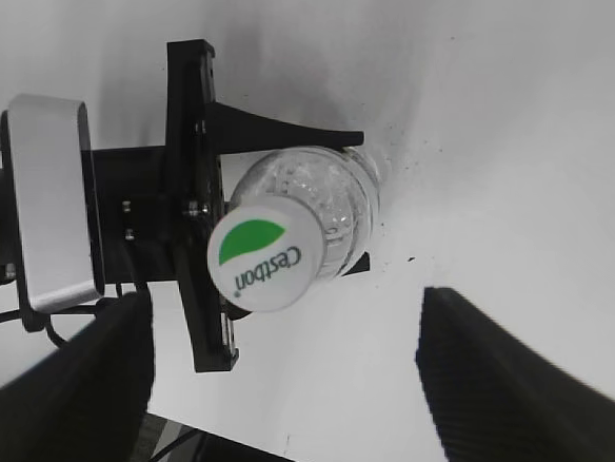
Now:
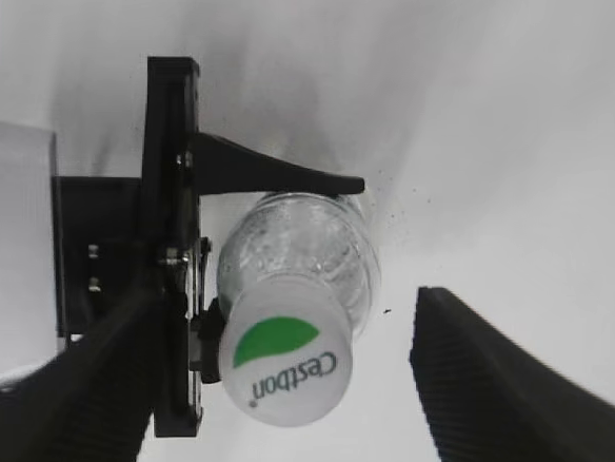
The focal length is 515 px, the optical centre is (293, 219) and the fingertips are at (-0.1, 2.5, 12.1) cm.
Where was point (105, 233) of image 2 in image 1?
[135, 190]
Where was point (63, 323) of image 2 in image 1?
[101, 268]
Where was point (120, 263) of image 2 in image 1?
[149, 215]
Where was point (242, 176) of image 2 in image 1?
[249, 136]
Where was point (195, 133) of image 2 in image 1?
[209, 103]
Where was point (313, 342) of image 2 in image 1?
[280, 238]
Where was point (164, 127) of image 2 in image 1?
[183, 100]
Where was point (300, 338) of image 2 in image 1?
[269, 236]
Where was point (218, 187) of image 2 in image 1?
[230, 147]
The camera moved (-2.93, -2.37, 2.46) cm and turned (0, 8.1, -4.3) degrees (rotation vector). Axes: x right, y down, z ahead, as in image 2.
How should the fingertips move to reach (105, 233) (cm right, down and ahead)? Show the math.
Same point in image 1: (135, 190)
Lens distortion: small
With the camera's turn undone = (135, 190) rotated by (0, -8.1, 4.3) degrees = (54, 173)
Parallax in y = 173 - 233 = -60 px
Pixels from centre = 173 - 219 = -46 px
Depth = (focal length · move down - pixels from centre · move ahead) / parallax = (515 · (-2.37) - (-46) · 2.46) / (-60) = (-1220.55 - (-113.16)) / (-60) = -1107.39 / (-60) = 18.5 cm
Right of the camera = (x - centre x) · depth / focal length = (105 - 293) · 18.5 / 515 = -6.8 cm
Down from the camera = (y - centre y) · depth / focal length = (233 - 219) · 18.5 / 515 = 0.5 cm
From the fingertips = (right, down, depth) - fingertips = (-6.8, 0.5, 18.5) - (-0.1, 2.5, 12.1) = (-6.7, -2.0, 6.4) cm
Would the fingertips close on that exact spot? no
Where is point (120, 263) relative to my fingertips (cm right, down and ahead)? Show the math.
Same point in image 1: (149, 215)
Lens distortion: small
With the camera's turn undone = (149, 215) rotated by (0, -8.1, 4.3) degrees = (68, 201)
Parallax in y = 201 - 263 = -62 px
Pixels from centre = 201 - 219 = -18 px
Depth = (focal length · move down - pixels from centre · move ahead) / parallax = (515 · (-2.37) - (-18) · 2.46) / (-62) = (-1220.55 - (-44.28)) / (-62) = -1176.27 / (-62) = 19.0 cm
Right of the camera = (x - centre x) · depth / focal length = (120 - 293) · 19.0 / 515 = -6.4 cm
Down from the camera = (y - centre y) · depth / focal length = (263 - 219) · 19.0 / 515 = 1.6 cm
From the fingertips = (right, down, depth) - fingertips = (-6.4, 1.6, 19.0) - (-0.1, 2.5, 12.1) = (-6.3, -0.9, 6.9) cm
Would the fingertips close on that exact spot? no
